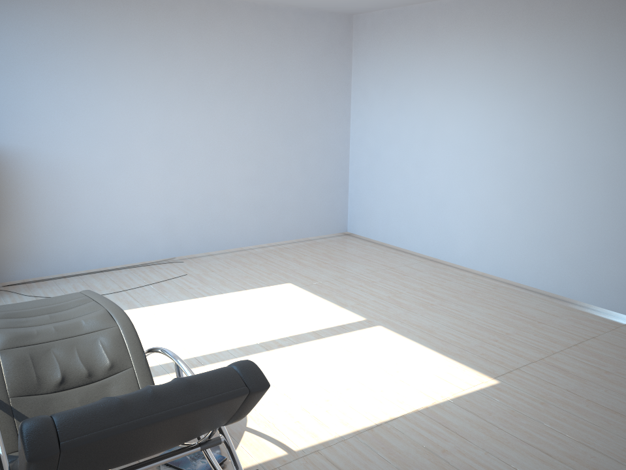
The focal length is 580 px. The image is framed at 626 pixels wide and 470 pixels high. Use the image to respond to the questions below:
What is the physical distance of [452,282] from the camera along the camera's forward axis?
19.9ft

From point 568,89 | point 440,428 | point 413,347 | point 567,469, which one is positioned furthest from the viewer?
point 568,89

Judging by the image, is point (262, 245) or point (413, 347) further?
point (262, 245)

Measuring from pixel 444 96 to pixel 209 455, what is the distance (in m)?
5.05

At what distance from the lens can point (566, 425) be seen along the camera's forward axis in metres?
3.38

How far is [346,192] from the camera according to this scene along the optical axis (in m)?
8.03

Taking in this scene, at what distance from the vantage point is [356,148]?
7802 millimetres

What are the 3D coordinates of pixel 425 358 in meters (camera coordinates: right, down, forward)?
(0.83, 0.91, 4.26)

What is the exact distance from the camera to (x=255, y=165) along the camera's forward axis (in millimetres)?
7109

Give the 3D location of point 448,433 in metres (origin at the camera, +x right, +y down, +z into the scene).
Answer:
(0.77, 1.13, 3.28)

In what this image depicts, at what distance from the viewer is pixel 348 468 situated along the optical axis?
2.96 metres

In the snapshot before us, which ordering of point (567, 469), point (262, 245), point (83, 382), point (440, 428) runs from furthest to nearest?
point (262, 245) > point (440, 428) > point (567, 469) > point (83, 382)

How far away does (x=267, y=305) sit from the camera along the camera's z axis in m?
5.30

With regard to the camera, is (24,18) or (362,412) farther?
(24,18)

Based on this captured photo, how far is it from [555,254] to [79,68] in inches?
197

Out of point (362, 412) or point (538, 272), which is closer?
point (362, 412)

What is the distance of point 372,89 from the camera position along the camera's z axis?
7394 mm

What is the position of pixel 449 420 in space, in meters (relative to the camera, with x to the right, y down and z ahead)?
(0.81, 1.10, 3.43)

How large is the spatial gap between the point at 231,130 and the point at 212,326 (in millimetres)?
2852

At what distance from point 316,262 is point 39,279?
115 inches

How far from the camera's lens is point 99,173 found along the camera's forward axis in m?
6.06

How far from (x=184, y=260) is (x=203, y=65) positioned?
2.22 meters

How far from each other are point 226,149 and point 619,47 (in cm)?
417
